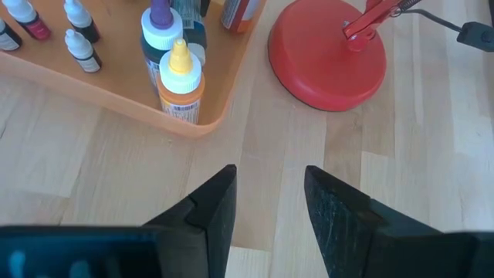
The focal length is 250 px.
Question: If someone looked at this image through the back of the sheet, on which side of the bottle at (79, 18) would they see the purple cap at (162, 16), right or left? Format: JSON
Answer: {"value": "left"}

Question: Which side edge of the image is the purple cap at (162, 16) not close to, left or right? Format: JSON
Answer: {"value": "right"}

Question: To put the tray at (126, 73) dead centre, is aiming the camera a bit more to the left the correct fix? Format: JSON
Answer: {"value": "yes"}

